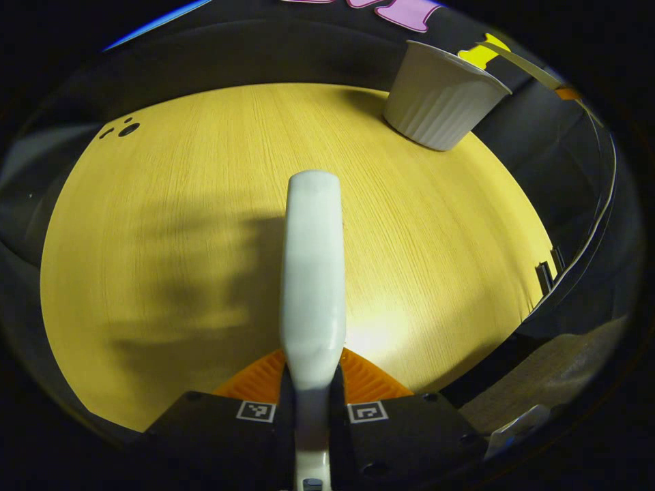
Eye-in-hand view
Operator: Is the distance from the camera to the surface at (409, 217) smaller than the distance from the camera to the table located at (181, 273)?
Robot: nope
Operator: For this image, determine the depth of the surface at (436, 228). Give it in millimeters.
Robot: Somewhere near 217 mm.
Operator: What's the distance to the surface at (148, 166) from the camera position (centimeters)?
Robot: Roughly 16.8 cm.
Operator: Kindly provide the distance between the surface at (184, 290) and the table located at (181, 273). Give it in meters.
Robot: Close to 0.016 m.
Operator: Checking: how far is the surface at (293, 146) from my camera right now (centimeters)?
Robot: I'd estimate 21.8 cm.
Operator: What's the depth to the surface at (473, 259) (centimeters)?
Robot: Roughly 21.5 cm.
